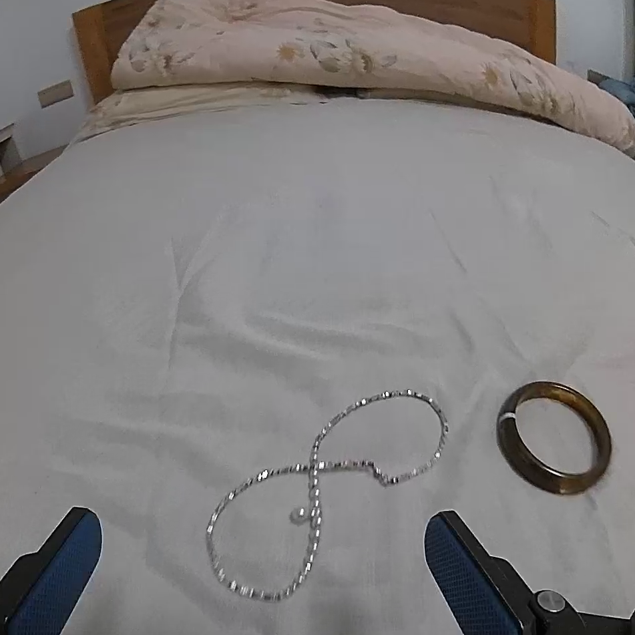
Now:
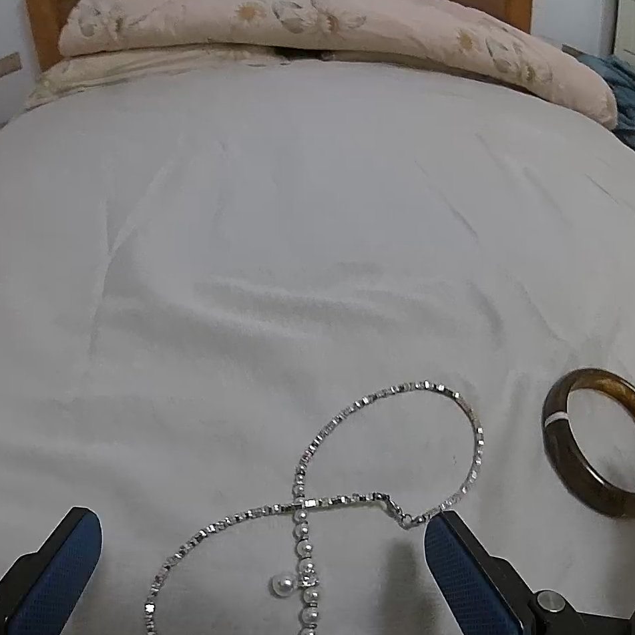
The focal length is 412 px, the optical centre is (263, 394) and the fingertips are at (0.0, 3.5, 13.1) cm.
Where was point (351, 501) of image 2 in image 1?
[347, 466]
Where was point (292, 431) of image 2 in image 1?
[310, 419]
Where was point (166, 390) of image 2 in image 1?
[226, 390]
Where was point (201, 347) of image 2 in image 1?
[251, 362]
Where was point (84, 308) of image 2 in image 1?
[162, 331]
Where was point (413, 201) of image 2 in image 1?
[420, 246]
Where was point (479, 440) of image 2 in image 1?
[445, 431]
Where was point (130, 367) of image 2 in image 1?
[200, 374]
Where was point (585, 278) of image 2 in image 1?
[560, 308]
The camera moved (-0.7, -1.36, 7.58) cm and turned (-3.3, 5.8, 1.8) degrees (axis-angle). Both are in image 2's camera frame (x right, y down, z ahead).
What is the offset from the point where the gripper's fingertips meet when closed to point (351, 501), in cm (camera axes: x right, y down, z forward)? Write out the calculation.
Same point in image 1: (347, 466)
Lens distortion: small
With the camera's turn undone = (347, 466) rotated by (3.3, -5.8, -1.8) degrees = (306, 439)
Parallax in y = 439 − 501 = -62 px
Pixels from centre = 439 − 394 = 45 px
Depth = (focal length × move down − pixels from centre × move ahead) ÷ parallax = (412 × (-1.36) − 45 × 7.58) ÷ (-62) = (-560.32 − 341.1) ÷ (-62) = -901.42 ÷ (-62) = 14.5 cm
Right of the camera ≈ 3.2 cm
Down from the camera ≈ 3.9 cm
From the fingertips = (right, down, depth) − fingertips = (3.2, 3.9, 14.5) − (0.0, 3.5, 13.1) = (3.2, 0.4, 1.4) cm
Would closing now pinch that exact spot? maybe
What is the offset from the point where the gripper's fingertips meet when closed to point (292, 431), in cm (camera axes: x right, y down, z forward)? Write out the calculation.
Same point in image 1: (310, 419)
Lens distortion: small
With the camera's turn undone = (310, 419) rotated by (3.3, -5.8, -1.8) degrees = (268, 394)
Parallax in y = 394 − 431 = -37 px
Pixels from centre = 394 − 394 = 0 px
Depth = (focal length × move down − pixels from centre × move ahead) ÷ parallax = (412 × (-1.36) − 0 × 7.58) ÷ (-37) = (-560.32 − 0) ÷ (-37) = -560.32 ÷ (-37) = 15.1 cm
Right of the camera = (x − centre x) × depth ÷ focal length = (292 − 263) × 15.1 ÷ 412 = 1.1 cm
Down from the camera = (y − centre y) × depth ÷ focal length = (431 − 394) × 15.1 ÷ 412 = 1.4 cm
From the fingertips = (right, down, depth) − fingertips = (1.1, 1.4, 15.1) − (0.0, 3.5, 13.1) = (1.1, -2.1, 2.0) cm
Would closing now pinch that exact spot? no
